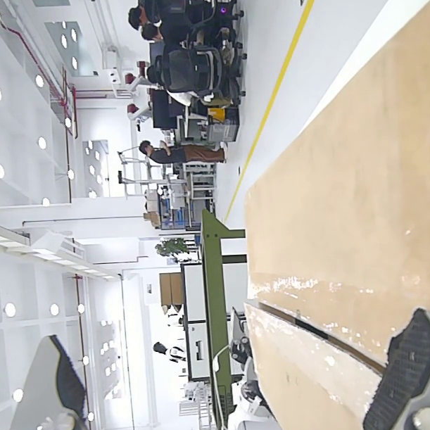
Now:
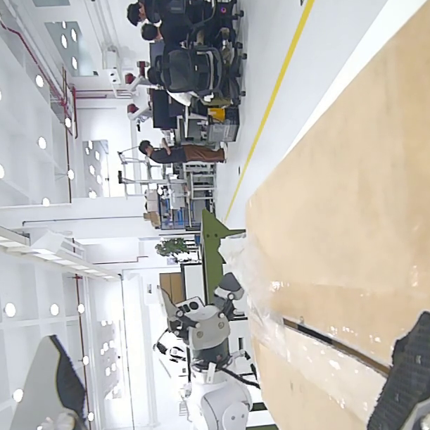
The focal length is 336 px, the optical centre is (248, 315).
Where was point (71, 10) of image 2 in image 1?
[71, 10]
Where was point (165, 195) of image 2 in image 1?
[165, 195]
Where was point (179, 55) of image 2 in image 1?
[179, 55]
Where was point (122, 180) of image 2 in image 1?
[122, 180]
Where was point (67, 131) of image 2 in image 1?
[67, 132]
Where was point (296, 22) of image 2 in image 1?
[296, 22]
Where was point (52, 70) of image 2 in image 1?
[52, 70]
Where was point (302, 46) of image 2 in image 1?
[302, 46]
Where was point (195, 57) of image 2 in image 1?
[195, 57]
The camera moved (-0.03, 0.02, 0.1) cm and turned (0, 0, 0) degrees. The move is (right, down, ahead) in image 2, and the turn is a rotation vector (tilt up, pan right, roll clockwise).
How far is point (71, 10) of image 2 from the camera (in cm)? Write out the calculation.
Same point in image 1: (71, 10)
Lens distortion: too large to triangulate
Depth by eye ≈ 511.7 cm
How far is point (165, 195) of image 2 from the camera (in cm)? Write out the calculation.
Same point in image 1: (165, 195)
Lens distortion: small
Corrected for the turn = (165, 195) rotated by (0, 0, 0) degrees = (165, 195)
Disparity in x = 165 - 165 = 0 px, too small to triangulate
Depth by eye ≈ 570.5 cm
